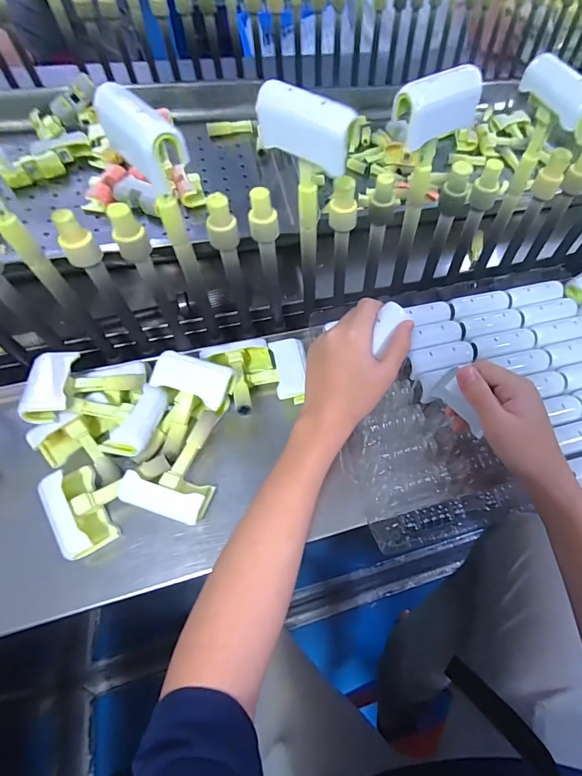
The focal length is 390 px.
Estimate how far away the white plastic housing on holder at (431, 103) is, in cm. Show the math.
Edges: (392, 120), (482, 79)
True size ≈ 8.0 cm
Apparent size = sqrt((482 - 392)^2 + (120 - 79)^2) = 99 px
Depth = focal length * true size / apparent size = 390 * 8.0 / 99 = 31.5 cm
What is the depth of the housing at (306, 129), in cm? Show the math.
Edges: (255, 109), (348, 145)
True size ≈ 7.4 cm
Apparent size = sqrt((348 - 255)^2 + (145 - 109)^2) = 100 px
Depth = focal length * true size / apparent size = 390 * 7.4 / 100 = 28.9 cm
